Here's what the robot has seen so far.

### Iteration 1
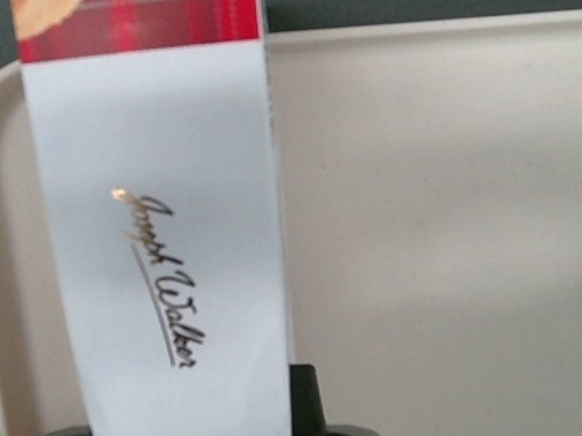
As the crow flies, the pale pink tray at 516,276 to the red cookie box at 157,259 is 6 inches.
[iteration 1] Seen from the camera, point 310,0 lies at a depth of 8 inches.

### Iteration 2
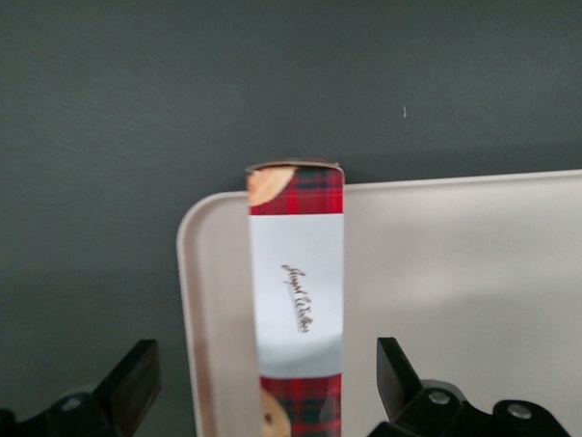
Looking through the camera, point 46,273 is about 9 inches away.
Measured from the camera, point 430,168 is 9 inches away.

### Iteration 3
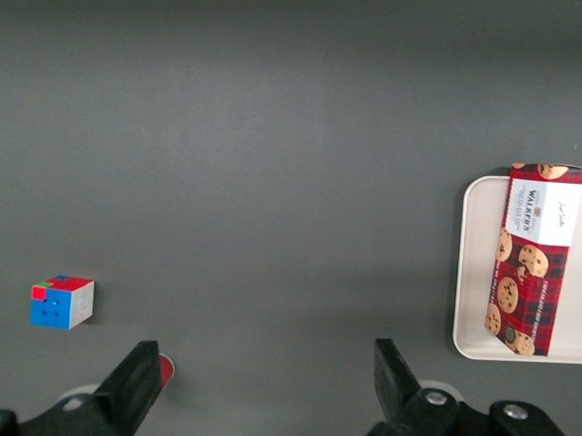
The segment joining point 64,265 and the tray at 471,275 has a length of 23 inches.
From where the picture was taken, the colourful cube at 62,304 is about 19 inches away.
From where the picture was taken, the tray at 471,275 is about 21 inches away.
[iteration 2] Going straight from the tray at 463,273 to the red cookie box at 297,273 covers 6 inches.
